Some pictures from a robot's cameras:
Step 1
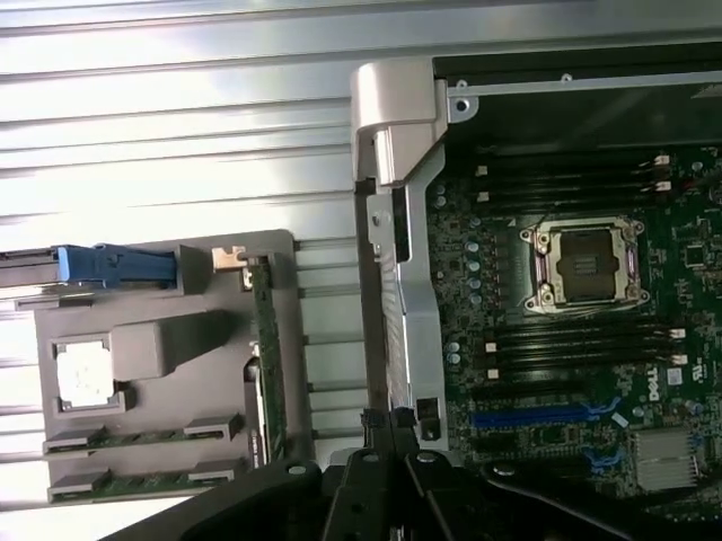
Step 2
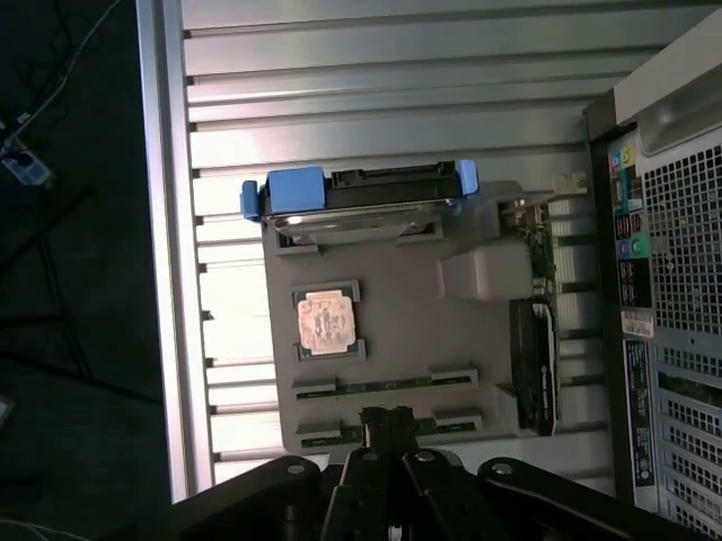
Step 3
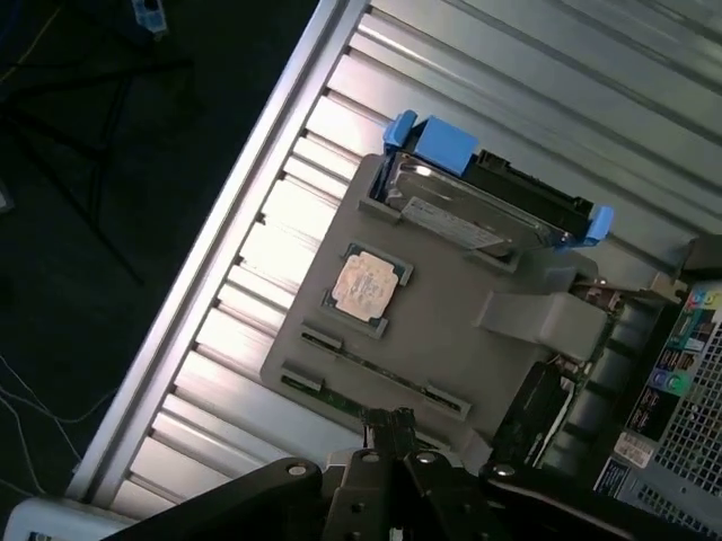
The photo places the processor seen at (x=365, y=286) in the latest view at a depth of 34.7 centimeters.
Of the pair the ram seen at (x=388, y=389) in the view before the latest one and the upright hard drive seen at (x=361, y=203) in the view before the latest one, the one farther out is the ram.
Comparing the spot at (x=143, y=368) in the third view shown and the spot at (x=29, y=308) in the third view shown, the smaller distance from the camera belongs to the spot at (x=143, y=368) in the third view shown.
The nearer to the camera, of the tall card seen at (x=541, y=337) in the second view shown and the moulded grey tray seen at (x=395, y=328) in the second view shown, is the tall card.
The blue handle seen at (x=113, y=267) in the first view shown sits 24.2 centimeters from the camera.
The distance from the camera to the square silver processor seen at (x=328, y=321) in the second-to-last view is 34.9 centimeters.
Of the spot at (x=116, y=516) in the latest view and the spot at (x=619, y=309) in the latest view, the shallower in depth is the spot at (x=619, y=309) in the latest view.
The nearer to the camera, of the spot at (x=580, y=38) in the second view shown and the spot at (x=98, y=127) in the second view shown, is the spot at (x=580, y=38) in the second view shown.
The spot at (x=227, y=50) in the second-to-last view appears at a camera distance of 37.3 centimeters.
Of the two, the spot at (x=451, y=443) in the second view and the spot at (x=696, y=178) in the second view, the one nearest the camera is the spot at (x=696, y=178) in the second view.
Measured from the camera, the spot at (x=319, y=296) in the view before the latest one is 35.0 centimeters away.
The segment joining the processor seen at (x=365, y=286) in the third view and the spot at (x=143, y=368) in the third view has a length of 19.7 centimeters.
